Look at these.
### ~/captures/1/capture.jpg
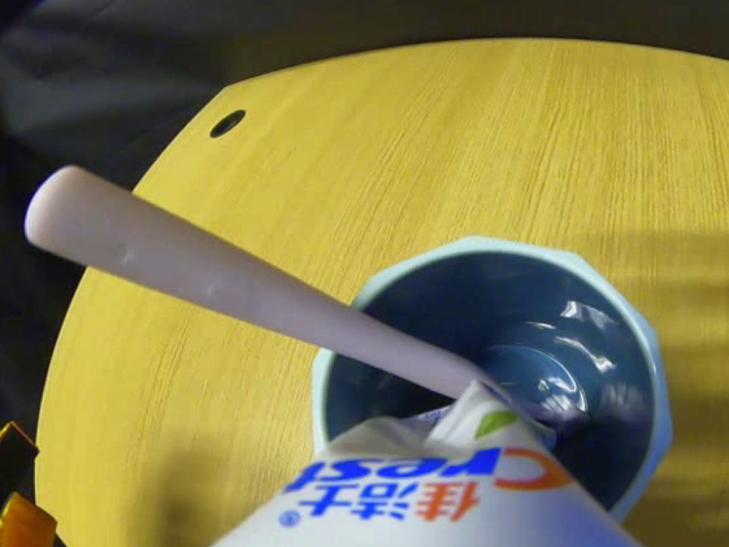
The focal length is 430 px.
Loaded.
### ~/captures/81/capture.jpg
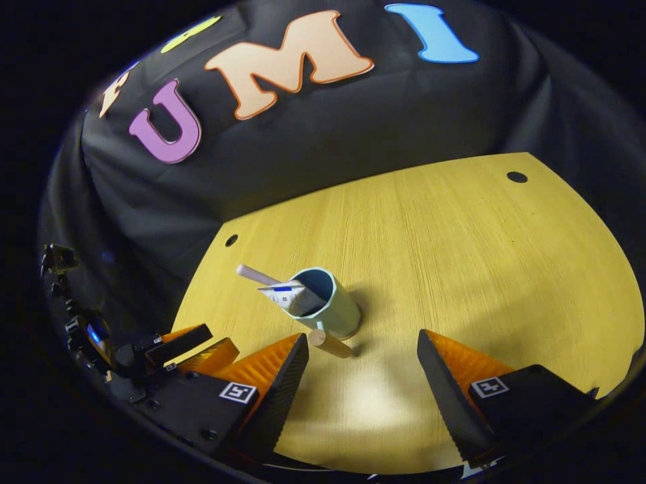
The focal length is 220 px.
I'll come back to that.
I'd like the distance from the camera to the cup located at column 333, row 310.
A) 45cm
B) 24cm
B)
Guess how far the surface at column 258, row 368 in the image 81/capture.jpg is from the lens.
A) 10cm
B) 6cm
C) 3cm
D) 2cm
A)
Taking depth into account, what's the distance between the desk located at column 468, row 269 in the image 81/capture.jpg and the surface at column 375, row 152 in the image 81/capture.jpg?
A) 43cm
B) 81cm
A)
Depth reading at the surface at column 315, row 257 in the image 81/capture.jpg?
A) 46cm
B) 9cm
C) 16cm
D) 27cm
A)
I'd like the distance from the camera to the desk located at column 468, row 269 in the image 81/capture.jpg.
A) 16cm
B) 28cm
B)
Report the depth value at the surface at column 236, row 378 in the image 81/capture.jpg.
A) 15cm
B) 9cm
B)
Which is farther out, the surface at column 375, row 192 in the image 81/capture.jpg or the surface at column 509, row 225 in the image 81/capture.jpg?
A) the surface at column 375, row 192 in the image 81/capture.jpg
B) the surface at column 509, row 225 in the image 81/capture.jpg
A)
